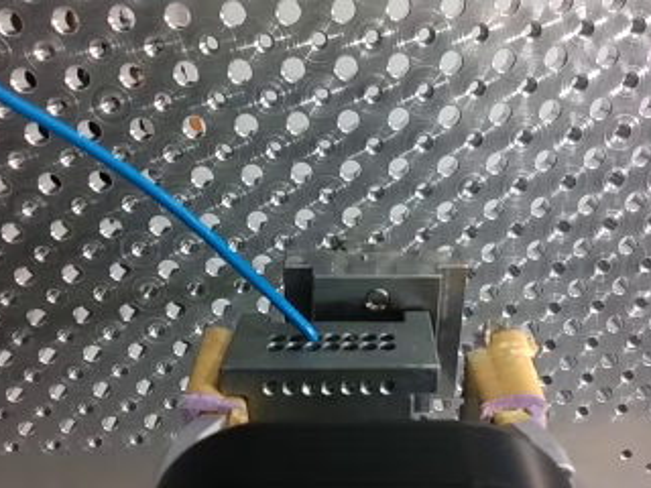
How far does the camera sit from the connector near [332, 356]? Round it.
5 in
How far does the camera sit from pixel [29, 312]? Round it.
11 in
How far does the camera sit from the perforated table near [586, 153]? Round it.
10 in
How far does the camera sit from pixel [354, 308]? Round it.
6 in
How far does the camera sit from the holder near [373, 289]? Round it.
6 in
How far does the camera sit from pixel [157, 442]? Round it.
12 in
